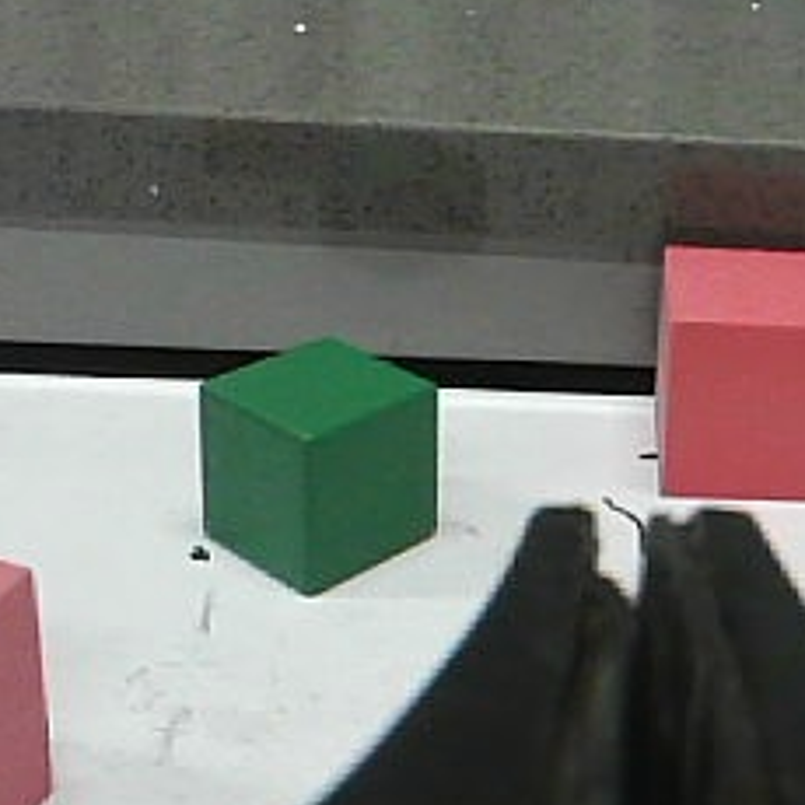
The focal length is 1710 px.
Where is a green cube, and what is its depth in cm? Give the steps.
Pixel: (316, 460)
Edges: (318, 341), (318, 593)
Size in the image = 593 - 341 = 252 px
True size ≈ 7.3 cm
Depth = focal length * true size / size in the image = 1710 * 7.3 / 252 = 49.5 cm
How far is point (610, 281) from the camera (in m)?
0.58
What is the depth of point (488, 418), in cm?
57.3
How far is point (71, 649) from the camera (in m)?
0.44
